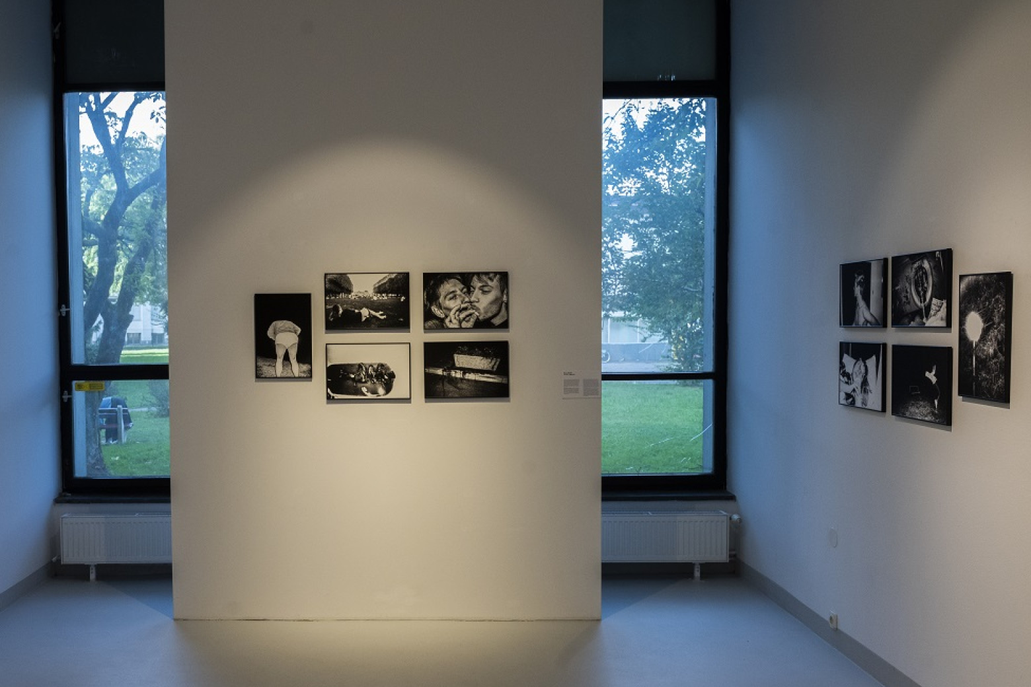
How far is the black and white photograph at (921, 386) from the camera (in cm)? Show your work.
Edge pixels: (921, 345), (921, 421)
Real size ≈ 34.2 cm
Apparent size = 421 - 345 = 76 px
Focal length ≈ 940 px
Distance from the camera = focal length * real size / apparent size = 940 * 34.2 / 76 = 423.0 cm
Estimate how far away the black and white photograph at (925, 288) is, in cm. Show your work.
Edge pixels: (921, 252), (921, 328)
Real size ≈ 34.1 cm
Apparent size = 328 - 252 = 76 px
Distance from the camera = focal length * real size / apparent size = 940 * 34.1 / 76 = 421.8 cm
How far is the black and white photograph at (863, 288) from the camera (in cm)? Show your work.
Edge pixels: (863, 260), (863, 327)
Real size ≈ 33.8 cm
Apparent size = 327 - 260 = 67 px
Distance from the camera = focal length * real size / apparent size = 940 * 33.8 / 67 = 474.2 cm
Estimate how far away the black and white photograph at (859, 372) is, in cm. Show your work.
Edge pixels: (862, 342), (862, 409)
Real size ≈ 34.0 cm
Apparent size = 409 - 342 = 67 px
Distance from the camera = focal length * real size / apparent size = 940 * 34.0 / 67 = 477.0 cm
